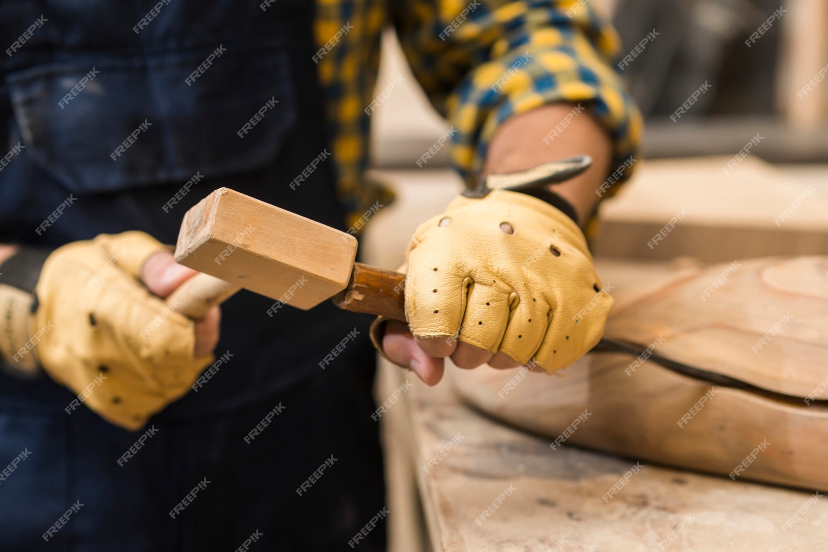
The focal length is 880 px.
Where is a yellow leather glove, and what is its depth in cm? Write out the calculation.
Pixel: (506, 279)
Endpoints: (410, 243), (605, 318)
Apparent size = sqrt((605 - 410)^2 + (318 - 243)^2) = 209 px
Real size ≈ 10.2 cm
Distance from the camera = focal length * real size / apparent size = 880 * 10.2 / 209 = 42.9 cm
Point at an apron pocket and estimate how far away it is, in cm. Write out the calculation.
Pixel: (155, 114)
Endpoints: (19, 126), (294, 99)
Apparent size = sqrt((294 - 19)^2 + (126 - 99)^2) = 276 px
Real size ≈ 17.9 cm
Distance from the camera = focal length * real size / apparent size = 880 * 17.9 / 276 = 57.1 cm
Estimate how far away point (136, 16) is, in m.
0.550
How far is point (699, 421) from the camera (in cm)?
50.3
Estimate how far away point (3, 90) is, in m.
0.542
